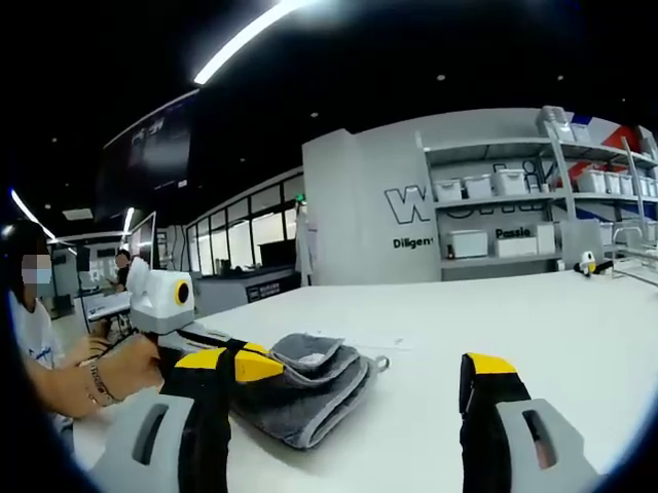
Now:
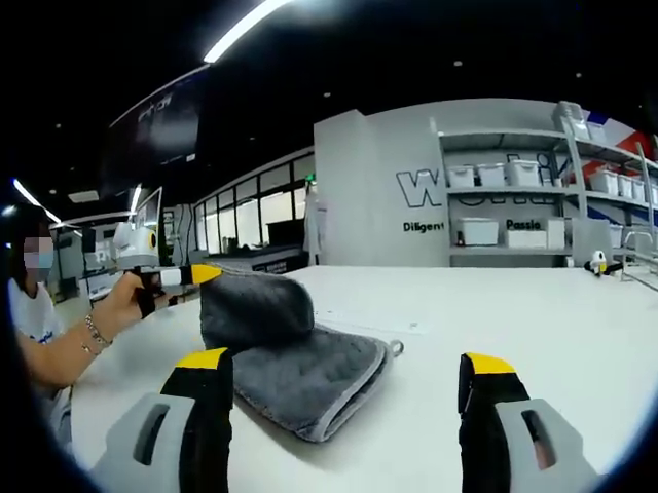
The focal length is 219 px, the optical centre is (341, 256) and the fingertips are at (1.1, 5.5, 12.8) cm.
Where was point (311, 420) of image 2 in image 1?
[296, 428]
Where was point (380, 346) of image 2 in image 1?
[364, 362]
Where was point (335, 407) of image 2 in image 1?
[319, 417]
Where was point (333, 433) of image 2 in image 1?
[319, 441]
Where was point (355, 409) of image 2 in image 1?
[338, 419]
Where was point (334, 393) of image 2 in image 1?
[318, 404]
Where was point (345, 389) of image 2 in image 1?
[329, 401]
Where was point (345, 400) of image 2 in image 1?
[329, 410]
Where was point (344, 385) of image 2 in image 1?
[328, 397]
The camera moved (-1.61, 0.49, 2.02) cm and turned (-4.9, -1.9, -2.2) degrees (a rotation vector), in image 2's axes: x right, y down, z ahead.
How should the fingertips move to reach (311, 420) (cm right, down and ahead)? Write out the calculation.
Match in image 1: (296, 428)
Lens distortion: too large to triangulate
Depth ≈ 14.6 cm
Right of the camera ≈ -2.6 cm
Down from the camera ≈ 14.0 cm
Offset = (right, down, depth) − fingertips = (-2.6, 14.0, 14.6) − (1.1, 5.5, 12.8) = (-3.7, 8.5, 1.8) cm
Would the fingertips close on that exact spot? no
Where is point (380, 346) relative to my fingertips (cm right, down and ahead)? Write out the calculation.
Match in image 1: (364, 362)
Lens distortion: too large to triangulate
Depth ≈ 25.5 cm
Right of the camera ≈ 5.0 cm
Down from the camera ≈ 11.3 cm
Offset = (right, down, depth) − fingertips = (5.0, 11.3, 25.5) − (1.1, 5.5, 12.8) = (3.9, 5.8, 12.7) cm
Would the fingertips close on that exact spot? no
